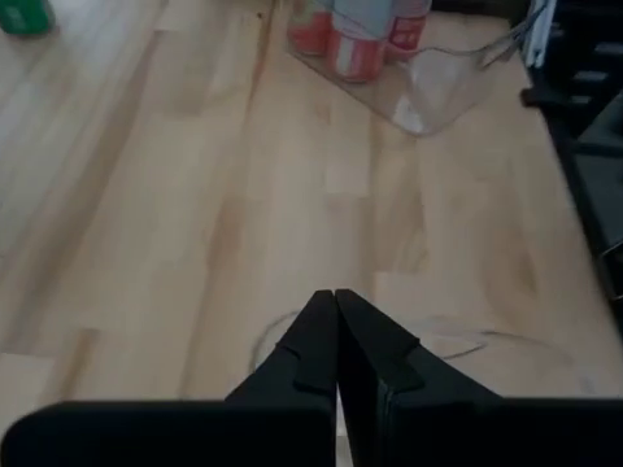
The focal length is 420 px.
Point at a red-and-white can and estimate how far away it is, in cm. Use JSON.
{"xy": [352, 27], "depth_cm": 42.8}
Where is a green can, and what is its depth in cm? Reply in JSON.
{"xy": [29, 21], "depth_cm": 48.9}
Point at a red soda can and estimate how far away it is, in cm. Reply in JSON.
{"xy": [414, 25], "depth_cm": 46.7}
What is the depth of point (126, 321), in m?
0.32
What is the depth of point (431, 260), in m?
0.36
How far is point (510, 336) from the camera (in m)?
0.33
